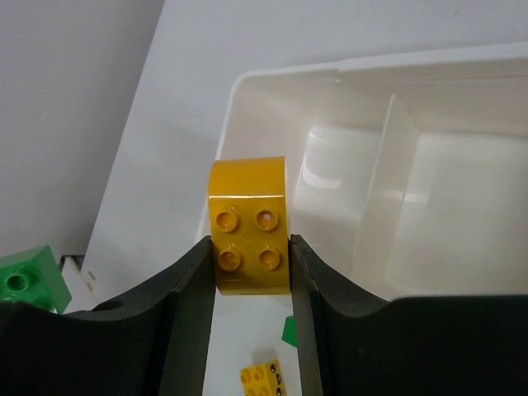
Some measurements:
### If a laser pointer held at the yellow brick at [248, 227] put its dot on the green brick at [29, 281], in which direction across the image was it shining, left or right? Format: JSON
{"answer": "left"}

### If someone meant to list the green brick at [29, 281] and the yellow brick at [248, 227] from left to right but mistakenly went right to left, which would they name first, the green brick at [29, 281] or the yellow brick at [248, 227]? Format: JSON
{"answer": "the yellow brick"}

